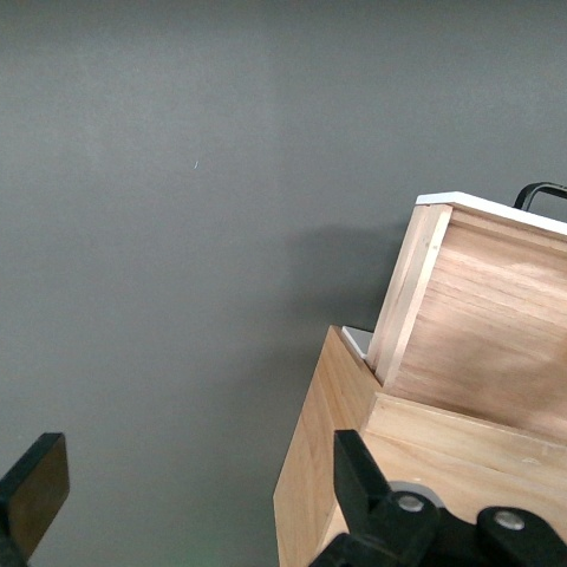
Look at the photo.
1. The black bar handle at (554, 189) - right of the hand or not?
Yes.
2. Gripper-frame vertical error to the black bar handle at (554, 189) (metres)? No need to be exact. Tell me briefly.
The gripper should go 0.13 m up.
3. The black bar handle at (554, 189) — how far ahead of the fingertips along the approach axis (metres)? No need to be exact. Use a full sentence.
The approach-axis offset between the TCP and the black bar handle at (554, 189) is 0.25 m.
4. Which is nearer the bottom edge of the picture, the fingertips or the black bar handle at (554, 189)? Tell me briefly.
The fingertips are nearer the bottom of the picture than the black bar handle at (554, 189).
